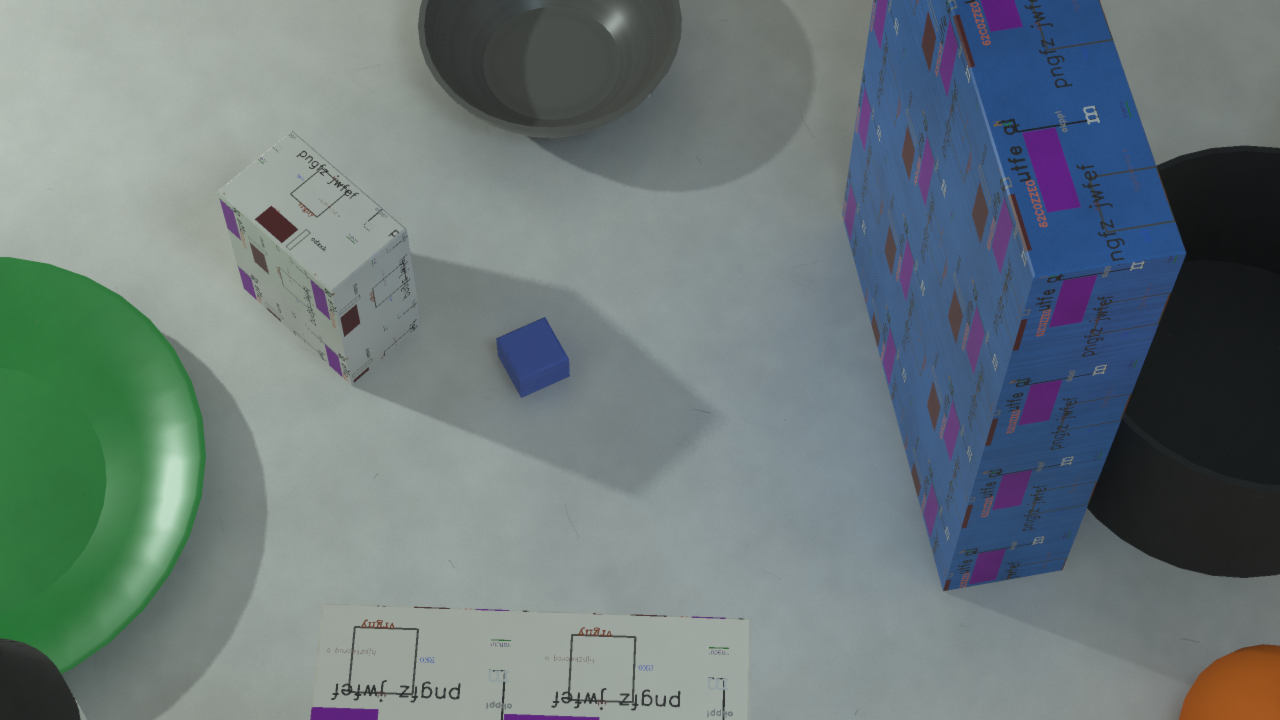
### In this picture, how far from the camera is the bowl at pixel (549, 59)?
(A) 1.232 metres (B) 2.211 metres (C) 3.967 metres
(A) 1.232 metres

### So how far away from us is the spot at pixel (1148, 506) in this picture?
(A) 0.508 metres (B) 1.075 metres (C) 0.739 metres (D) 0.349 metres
(B) 1.075 metres

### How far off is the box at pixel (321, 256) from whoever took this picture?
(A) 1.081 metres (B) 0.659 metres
(A) 1.081 metres

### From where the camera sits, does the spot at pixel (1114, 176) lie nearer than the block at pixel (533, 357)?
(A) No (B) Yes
(B) Yes

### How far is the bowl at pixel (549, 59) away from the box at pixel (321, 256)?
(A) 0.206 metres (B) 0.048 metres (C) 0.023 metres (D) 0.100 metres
(A) 0.206 metres

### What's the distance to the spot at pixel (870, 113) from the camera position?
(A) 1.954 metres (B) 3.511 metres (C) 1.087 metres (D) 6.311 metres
(C) 1.087 metres

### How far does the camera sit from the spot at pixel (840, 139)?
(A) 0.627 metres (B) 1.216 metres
(B) 1.216 metres

